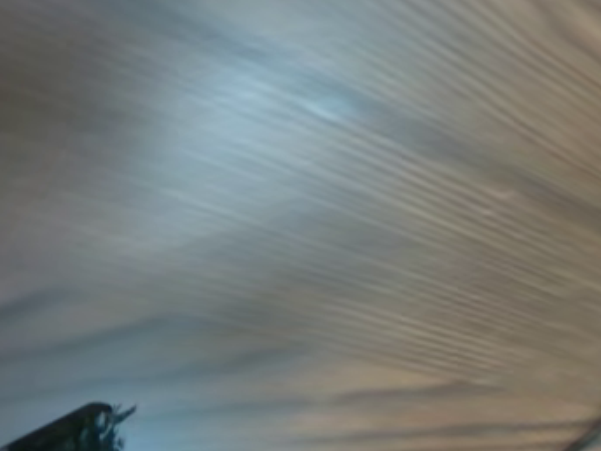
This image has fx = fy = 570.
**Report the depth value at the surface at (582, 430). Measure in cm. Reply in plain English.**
The surface at (582, 430) appears at a camera distance of 25.4 cm.

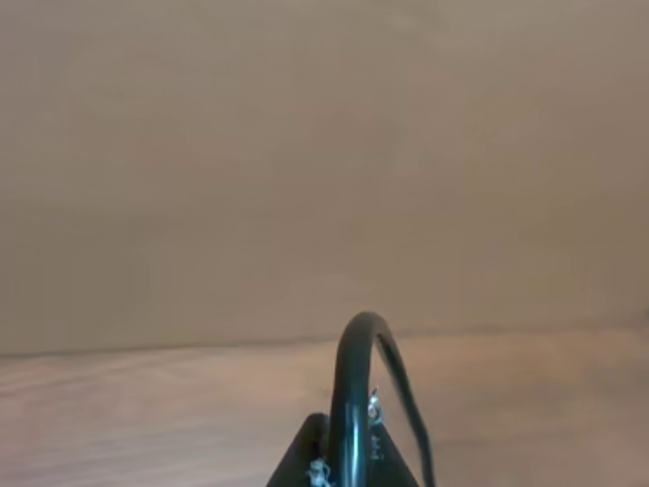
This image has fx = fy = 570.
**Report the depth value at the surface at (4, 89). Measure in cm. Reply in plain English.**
The surface at (4, 89) appears at a camera distance of 41.1 cm.

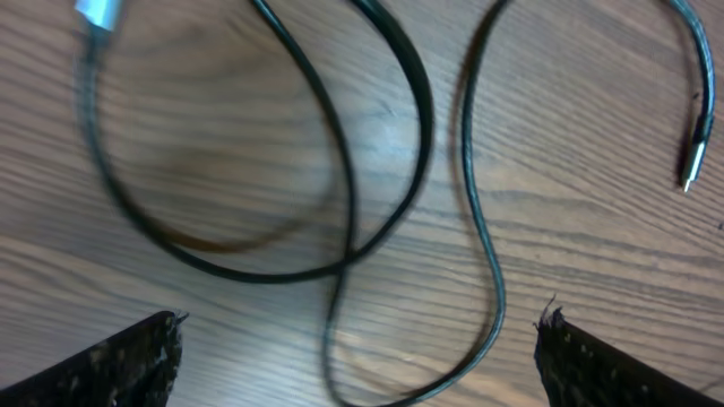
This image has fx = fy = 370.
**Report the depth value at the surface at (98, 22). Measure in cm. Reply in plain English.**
The surface at (98, 22) appears at a camera distance of 15.7 cm.

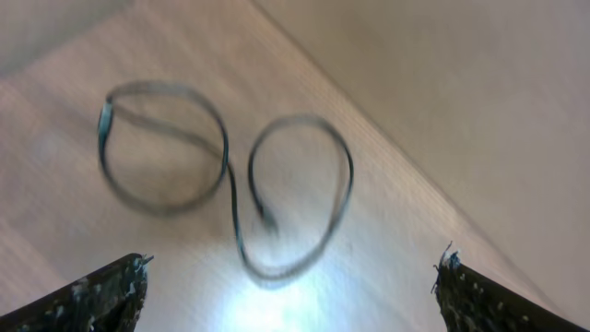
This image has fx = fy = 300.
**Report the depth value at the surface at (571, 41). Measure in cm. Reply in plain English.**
The surface at (571, 41) appears at a camera distance of 20.9 cm.

